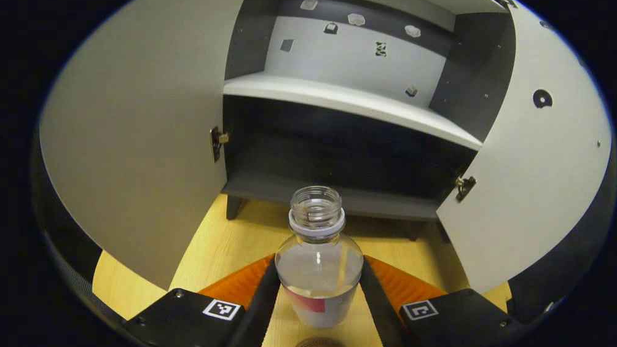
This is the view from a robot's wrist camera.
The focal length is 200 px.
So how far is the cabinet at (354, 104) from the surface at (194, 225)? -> Approx. 28.1 cm.
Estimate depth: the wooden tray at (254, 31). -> No wooden tray in this image.
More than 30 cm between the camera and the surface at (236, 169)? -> Yep.
